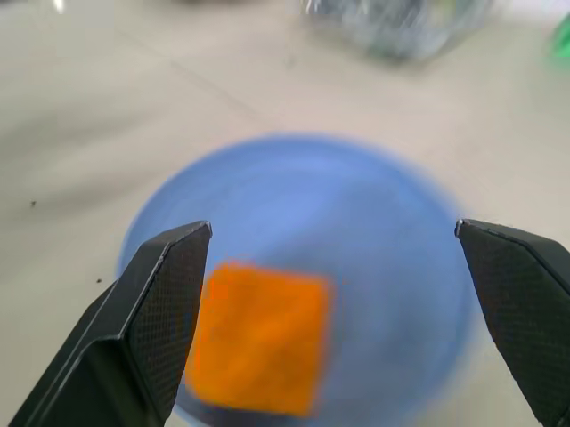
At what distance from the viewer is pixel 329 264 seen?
20.9 centimetres

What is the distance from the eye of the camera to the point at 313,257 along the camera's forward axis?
0.698 ft

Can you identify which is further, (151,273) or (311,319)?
(311,319)

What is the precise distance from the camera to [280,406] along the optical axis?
0.483 feet

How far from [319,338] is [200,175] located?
0.451 feet

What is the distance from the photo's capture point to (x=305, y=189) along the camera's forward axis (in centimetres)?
24.8

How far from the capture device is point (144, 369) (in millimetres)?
62

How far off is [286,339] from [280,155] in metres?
0.139

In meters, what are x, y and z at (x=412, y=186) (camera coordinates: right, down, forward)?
(0.090, -0.018, 0.238)

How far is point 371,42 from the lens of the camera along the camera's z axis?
40.6 cm

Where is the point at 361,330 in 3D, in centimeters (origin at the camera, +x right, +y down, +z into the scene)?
(4.2, 6.0, 18.0)

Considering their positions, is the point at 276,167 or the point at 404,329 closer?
the point at 404,329

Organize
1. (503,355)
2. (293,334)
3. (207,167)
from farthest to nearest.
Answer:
(207,167), (293,334), (503,355)

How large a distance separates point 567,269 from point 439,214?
163mm

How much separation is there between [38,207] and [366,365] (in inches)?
9.62

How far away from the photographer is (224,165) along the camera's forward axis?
0.828 feet

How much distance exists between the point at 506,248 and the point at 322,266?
133 mm

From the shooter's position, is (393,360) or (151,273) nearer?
(151,273)

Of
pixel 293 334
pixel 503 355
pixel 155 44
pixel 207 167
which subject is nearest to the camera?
pixel 503 355

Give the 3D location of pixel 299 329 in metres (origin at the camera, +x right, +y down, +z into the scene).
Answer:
(0.009, 0.056, 0.169)

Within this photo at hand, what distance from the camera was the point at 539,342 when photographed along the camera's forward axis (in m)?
0.069

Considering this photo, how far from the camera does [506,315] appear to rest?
0.079 meters

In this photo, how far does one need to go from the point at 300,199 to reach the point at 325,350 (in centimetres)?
10.5
